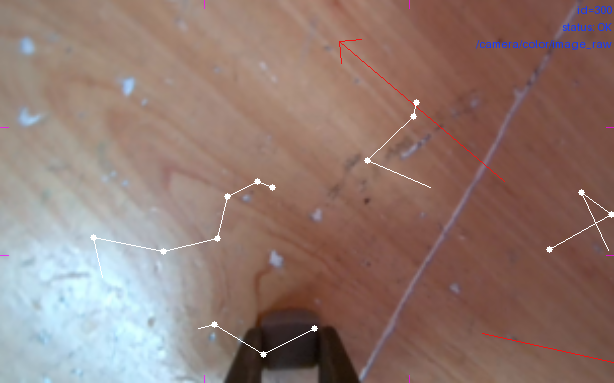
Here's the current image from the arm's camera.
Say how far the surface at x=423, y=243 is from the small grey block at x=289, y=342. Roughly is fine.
53 mm
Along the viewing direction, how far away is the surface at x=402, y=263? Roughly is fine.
106 mm
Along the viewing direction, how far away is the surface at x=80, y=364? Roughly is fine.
93 mm
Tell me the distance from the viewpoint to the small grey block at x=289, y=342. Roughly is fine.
97 mm
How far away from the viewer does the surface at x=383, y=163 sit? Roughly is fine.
99 mm
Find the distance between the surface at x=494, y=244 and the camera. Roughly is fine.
110 mm
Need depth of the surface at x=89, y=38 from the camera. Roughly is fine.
80 mm
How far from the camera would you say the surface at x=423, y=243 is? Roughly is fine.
106 mm
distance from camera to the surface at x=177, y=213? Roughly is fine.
91 mm
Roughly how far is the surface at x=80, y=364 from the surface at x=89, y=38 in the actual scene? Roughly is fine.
91 mm
